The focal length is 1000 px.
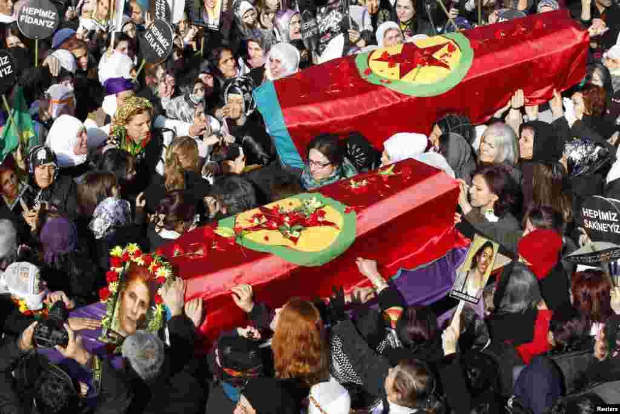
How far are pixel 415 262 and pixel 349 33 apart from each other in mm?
3553

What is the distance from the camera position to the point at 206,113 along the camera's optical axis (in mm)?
8664

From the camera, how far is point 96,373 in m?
4.55

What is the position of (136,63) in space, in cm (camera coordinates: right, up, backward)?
(-160, 132, -923)

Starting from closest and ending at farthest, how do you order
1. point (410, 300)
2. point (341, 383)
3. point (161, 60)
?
1. point (341, 383)
2. point (410, 300)
3. point (161, 60)

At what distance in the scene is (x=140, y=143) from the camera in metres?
7.27

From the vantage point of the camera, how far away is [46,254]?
5883 millimetres

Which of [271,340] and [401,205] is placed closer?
[271,340]

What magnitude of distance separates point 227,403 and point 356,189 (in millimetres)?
1919

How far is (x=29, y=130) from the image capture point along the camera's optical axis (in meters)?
7.54

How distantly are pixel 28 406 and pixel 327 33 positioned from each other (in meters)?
5.55

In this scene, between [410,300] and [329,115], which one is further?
[329,115]

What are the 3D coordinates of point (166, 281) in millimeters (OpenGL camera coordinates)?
(-753, -392, -5262)

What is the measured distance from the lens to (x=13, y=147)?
7.25 meters

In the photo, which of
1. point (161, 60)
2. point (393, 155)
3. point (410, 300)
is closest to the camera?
point (410, 300)

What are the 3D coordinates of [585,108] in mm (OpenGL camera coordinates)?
(2078, 745, -7559)

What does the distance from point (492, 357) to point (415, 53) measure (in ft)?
10.9

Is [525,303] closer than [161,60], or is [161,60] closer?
[525,303]

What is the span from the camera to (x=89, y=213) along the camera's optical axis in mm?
6203

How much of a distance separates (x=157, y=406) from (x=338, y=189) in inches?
84.4

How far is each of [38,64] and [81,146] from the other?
6.39ft

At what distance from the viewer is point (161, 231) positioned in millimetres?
5977

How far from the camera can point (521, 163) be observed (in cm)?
701
